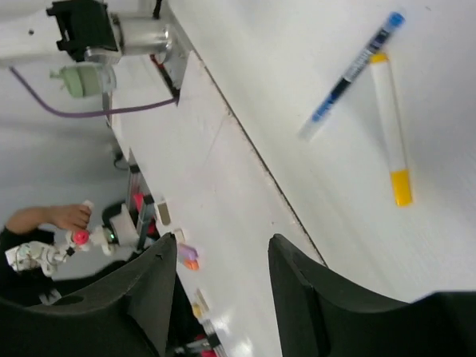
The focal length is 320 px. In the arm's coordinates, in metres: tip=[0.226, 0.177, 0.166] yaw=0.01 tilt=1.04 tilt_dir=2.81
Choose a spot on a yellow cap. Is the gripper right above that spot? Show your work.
Yellow cap: at (399, 177)
Spot straight below the gripper: (430, 152)
Error right in the image ≈ -0.013 m
Error up in the image ≈ -0.026 m
Image right, in the arm's axes = (cos(yaw), sin(yaw)) = (cos(0.01), sin(0.01)) = (1.000, 0.010)
Image up, in the arm's axes = (-sin(yaw), cos(yaw)) = (-0.010, 1.000)
Move = error right × image right + error up × image up = -0.013 × (1.000, 0.010) + (-0.026) × (-0.010, 1.000) = (-0.013, -0.026) m
Goal = tip + move = (0.226, 0.177) + (-0.013, -0.026) = (0.213, 0.151) m
Length of the move = √((-0.013)² + (-0.026)²) = 0.029 m
Lined up (within 0.02 m)? 0.029 ≥ 0.02, so no
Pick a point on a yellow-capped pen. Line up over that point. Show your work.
Yellow-capped pen: at (379, 62)
Spot straight below the gripper: (430, 152)
Error right in the image ≈ -0.054 m
Error up in the image ≈ 0.056 m
Image right, in the arm's axes = (cos(yaw), sin(yaw)) = (cos(0.01), sin(0.01)) = (1.000, 0.010)
Image up, in the arm's axes = (-sin(yaw), cos(yaw)) = (-0.010, 1.000)
Move = error right × image right + error up × image up = -0.054 × (1.000, 0.010) + 0.056 × (-0.010, 1.000) = (-0.055, 0.055) m
Goal = tip + move = (0.226, 0.177) + (-0.055, 0.055) = (0.171, 0.232) m
Length of the move = √((-0.055)² + 0.055²) = 0.078 m
Lined up already (within 0.02 m)? 0.078 ≥ 0.02, so no
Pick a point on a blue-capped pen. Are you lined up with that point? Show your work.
Blue-capped pen: at (395, 20)
Spot straight below the gripper: (430, 152)
Error right in the image ≈ -0.051 m
Error up in the image ≈ 0.085 m
Image right, in the arm's axes = (cos(yaw), sin(yaw)) = (cos(0.01), sin(0.01)) = (1.000, 0.010)
Image up, in the arm's axes = (-sin(yaw), cos(yaw)) = (-0.010, 1.000)
Move = error right × image right + error up × image up = -0.051 × (1.000, 0.010) + 0.085 × (-0.010, 1.000) = (-0.052, 0.084) m
Goal = tip + move = (0.226, 0.177) + (-0.052, 0.084) = (0.174, 0.261) m
Length of the move = √((-0.052)² + 0.084²) = 0.099 m
Lined up (within 0.02 m)? 0.099 ≥ 0.02, so no
